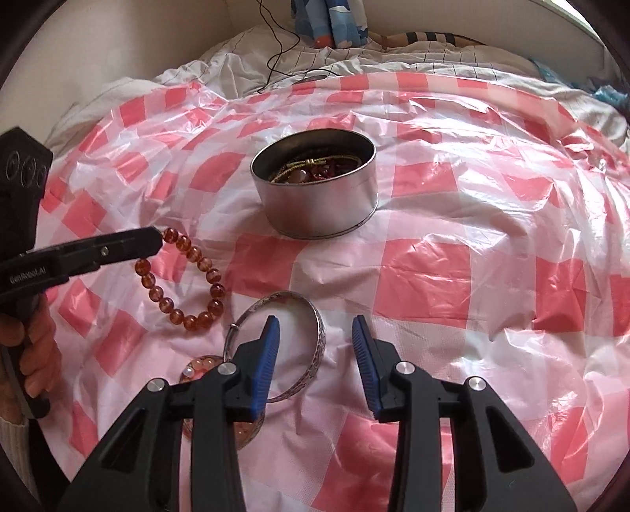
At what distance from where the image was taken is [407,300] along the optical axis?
5.07 inches

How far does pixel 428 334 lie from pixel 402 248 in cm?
5.8

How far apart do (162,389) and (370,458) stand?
0.092 m

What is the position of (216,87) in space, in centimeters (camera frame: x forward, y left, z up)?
(49.3, 27.6, 48.8)

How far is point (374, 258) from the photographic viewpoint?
0.488 feet

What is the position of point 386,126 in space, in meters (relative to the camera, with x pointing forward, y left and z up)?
(0.262, -0.088, 0.174)

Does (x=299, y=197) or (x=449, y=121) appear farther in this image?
(x=449, y=121)

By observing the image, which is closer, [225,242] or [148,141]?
[225,242]

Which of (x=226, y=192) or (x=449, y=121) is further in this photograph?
(x=449, y=121)

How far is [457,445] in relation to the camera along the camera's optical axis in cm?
5.0

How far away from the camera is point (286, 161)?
0.208 m

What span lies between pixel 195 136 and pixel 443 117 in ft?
1.326

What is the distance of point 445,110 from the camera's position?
265mm

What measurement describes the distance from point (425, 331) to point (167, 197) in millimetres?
326

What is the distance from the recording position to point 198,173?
9.84 inches

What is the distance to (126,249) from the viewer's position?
0.112 meters

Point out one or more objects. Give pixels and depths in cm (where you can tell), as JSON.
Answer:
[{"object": "silver bangle", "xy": [321, 339]}, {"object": "red-and-white checked plastic sheet", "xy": [453, 276], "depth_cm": 12.9}, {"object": "bracelet", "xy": [213, 276]}, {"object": "round metal tin", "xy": [315, 215], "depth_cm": 16.2}]

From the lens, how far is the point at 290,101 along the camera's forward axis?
15.21 inches
